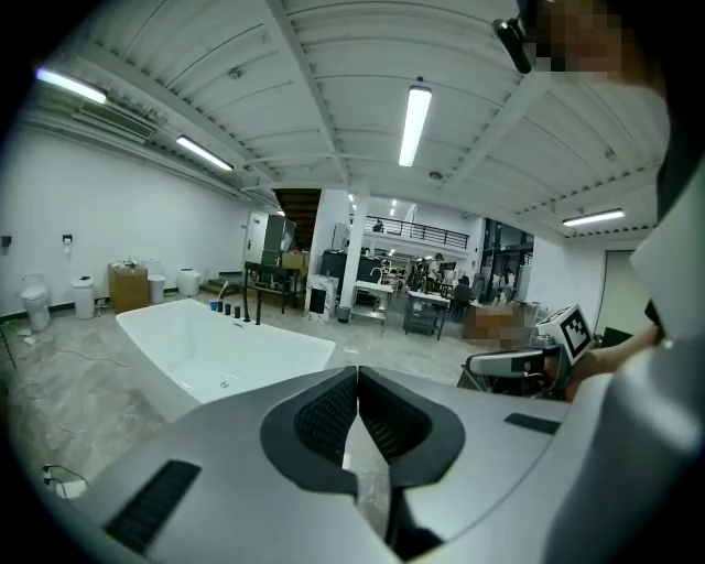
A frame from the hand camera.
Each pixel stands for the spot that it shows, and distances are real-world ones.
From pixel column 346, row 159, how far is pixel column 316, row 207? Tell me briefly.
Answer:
The distance is about 1.82 meters.
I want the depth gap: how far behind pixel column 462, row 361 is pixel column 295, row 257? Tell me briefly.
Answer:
Something like 1.19 meters.
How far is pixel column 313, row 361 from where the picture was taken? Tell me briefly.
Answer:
Its depth is about 0.88 meters.
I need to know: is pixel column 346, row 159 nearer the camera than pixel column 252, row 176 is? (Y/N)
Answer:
Y
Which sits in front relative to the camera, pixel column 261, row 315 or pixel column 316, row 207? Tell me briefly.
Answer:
Pixel column 261, row 315.
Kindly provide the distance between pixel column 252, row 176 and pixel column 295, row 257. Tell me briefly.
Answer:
Somewhere around 2.42 meters.
